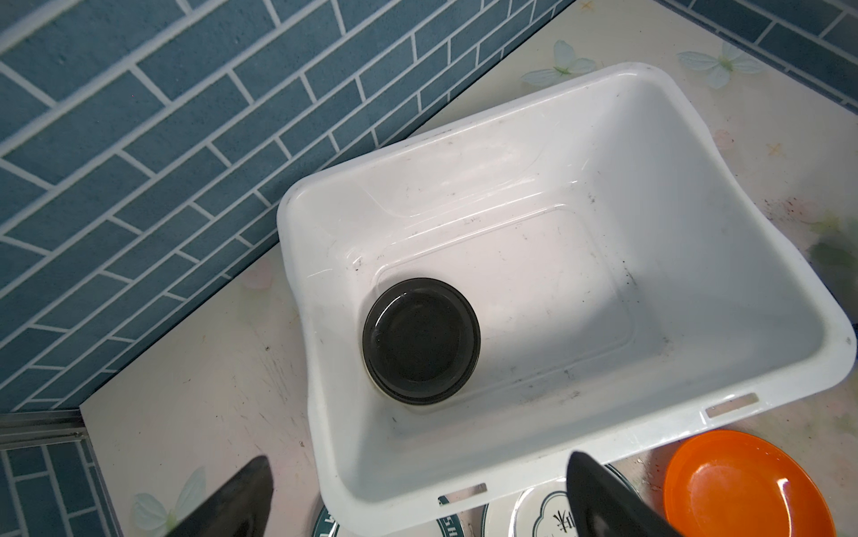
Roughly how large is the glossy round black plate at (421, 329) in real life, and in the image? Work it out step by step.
Real size ≈ 14.9 cm
Edges: (363, 341), (480, 341)
Size in pixels = 480 − 363 = 117 px
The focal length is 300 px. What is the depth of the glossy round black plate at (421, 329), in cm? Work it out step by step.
Depth = focal length × real size / size in pixels = 300 × 14.9 / 117 = 38.2 cm
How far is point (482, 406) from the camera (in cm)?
37.4
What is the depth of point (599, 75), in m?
0.312
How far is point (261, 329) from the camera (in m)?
0.442
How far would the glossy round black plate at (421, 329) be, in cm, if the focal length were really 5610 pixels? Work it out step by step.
Depth = focal length × real size / size in pixels = 5610 × 14.9 / 117 = 714.4 cm
